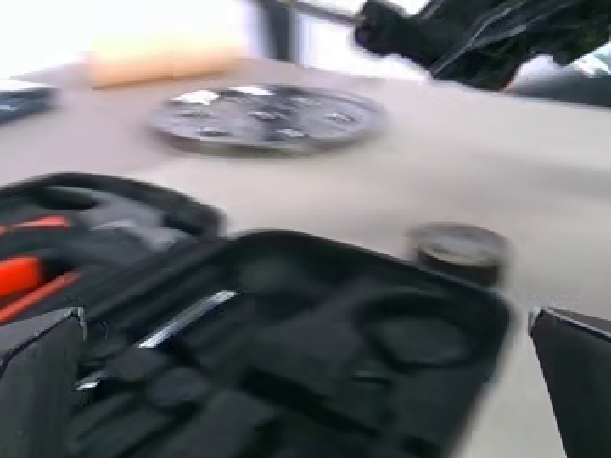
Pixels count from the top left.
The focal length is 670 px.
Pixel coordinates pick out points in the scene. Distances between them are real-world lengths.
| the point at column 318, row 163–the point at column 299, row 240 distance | 195 mm |
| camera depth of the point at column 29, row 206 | 366 mm |
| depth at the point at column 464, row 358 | 247 mm |
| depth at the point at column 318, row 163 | 510 mm |
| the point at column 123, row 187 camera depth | 381 mm |
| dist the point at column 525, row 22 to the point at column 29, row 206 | 266 mm |
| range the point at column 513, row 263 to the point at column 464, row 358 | 121 mm |
